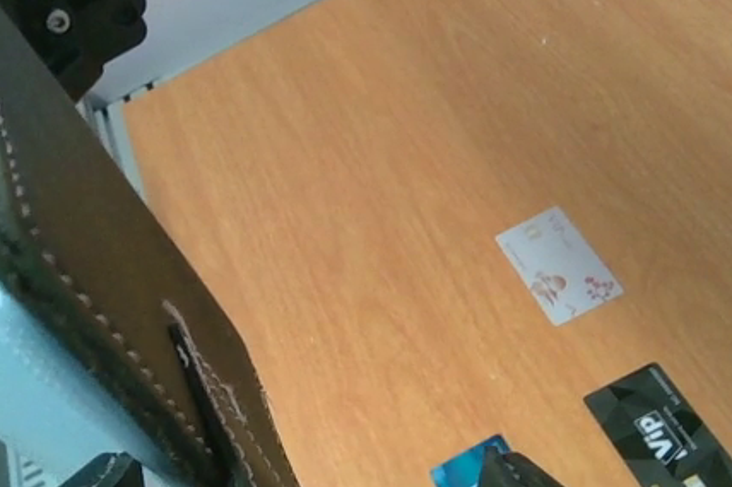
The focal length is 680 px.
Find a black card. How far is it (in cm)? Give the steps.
Position in the image: (678, 460)
Edges: (629, 465), (698, 418)
Size in the image = √((698 − 629)² + (465 − 418)²) = 83 px
True size ≈ 5.2 cm
Distance = focal length × true size ÷ size in the image = 680 × 5.2 ÷ 83 = 42.6 cm
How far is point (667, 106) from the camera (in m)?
0.526
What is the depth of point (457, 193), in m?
0.546
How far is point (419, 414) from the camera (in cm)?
46.4
